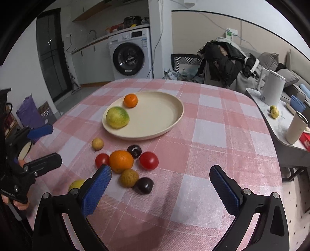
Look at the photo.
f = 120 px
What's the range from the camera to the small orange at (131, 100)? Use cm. 32 cm
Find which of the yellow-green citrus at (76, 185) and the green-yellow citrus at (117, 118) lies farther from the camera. The green-yellow citrus
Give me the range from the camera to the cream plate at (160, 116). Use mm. 297 mm
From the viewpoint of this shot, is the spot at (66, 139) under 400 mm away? Yep
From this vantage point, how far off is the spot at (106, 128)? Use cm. 24 cm
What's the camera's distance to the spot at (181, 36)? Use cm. 185 cm
